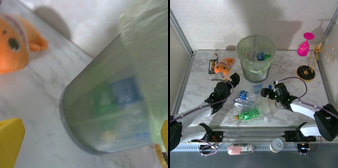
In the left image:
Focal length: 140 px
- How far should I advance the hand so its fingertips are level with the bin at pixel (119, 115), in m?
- 0.10m
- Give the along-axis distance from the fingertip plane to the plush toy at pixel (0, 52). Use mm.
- 134mm
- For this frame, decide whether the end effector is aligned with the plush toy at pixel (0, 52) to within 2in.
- no
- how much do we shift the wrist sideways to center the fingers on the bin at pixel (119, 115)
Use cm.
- right by 4cm
